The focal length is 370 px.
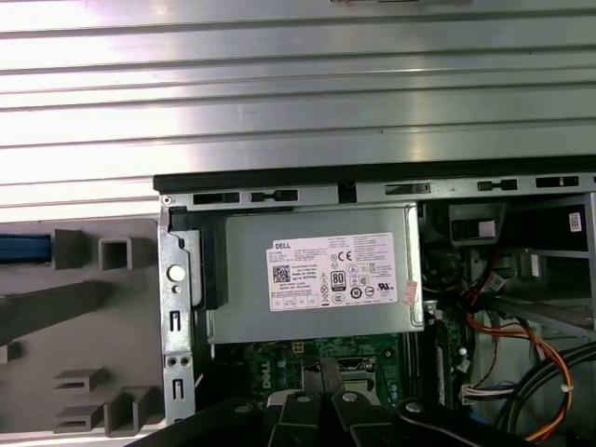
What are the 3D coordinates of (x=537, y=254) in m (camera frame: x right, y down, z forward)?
(0.183, 0.020, 0.279)

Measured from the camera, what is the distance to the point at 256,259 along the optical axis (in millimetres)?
221

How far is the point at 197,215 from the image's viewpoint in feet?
0.70

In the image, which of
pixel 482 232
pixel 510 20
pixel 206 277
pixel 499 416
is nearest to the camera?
pixel 206 277

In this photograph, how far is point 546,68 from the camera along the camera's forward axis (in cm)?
39.3

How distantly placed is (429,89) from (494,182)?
21.2 cm

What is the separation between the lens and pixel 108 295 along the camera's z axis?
1.212ft

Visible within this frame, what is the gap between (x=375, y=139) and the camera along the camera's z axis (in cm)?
38.7

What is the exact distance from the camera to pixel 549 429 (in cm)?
30.2

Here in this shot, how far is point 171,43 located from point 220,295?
0.984 feet

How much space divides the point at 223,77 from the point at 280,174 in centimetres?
22.5

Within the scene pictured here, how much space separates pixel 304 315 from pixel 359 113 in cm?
24.8

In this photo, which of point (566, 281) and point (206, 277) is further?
point (566, 281)

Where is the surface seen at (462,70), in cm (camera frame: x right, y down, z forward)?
(17.6, -16.9, 39.1)

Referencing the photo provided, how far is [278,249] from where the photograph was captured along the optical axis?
8.73 inches

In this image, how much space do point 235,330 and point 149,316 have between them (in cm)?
19.0

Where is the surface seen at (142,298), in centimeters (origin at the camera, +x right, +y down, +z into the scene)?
(-15.8, 7.1, 37.1)

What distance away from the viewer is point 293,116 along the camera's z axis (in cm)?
38.6

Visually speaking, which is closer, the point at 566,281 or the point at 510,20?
the point at 566,281

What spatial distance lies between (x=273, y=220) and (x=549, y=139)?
342 millimetres

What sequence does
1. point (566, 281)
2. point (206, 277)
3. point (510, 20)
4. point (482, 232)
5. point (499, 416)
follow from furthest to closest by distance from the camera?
point (510, 20) > point (566, 281) > point (499, 416) > point (482, 232) > point (206, 277)

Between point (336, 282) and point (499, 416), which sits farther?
point (499, 416)

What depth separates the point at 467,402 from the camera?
0.34 m
